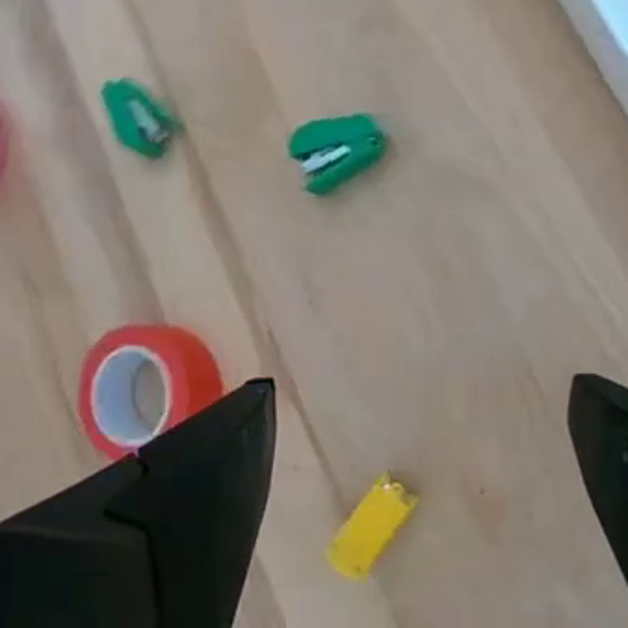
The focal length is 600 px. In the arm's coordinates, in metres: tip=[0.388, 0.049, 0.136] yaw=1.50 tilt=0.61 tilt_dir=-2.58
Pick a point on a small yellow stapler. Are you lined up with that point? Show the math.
Small yellow stapler: at (368, 524)
Going straight down, the gripper lands at: (518, 385)
Gap right in the image ≈ -0.054 m
Gap up in the image ≈ -0.052 m
Image right, in the arm's axes = (cos(yaw), sin(yaw)) = (cos(1.50), sin(1.50)) = (0.071, 0.997)
Image up, in the arm's axes = (-sin(yaw), cos(yaw)) = (-0.997, 0.071)
Move = gap right · image right + gap up · image up = -0.054 · (0.071, 0.997) + (-0.052) · (-0.997, 0.071) = (0.048, -0.058) m
Goal = tip + move = (0.388, 0.049) + (0.048, -0.058) = (0.436, -0.009) m
Length of the move = √(0.048² + (-0.058)²) = 0.075 m
Lined up (within 0.02 m)? 0.075 ≥ 0.02, so no
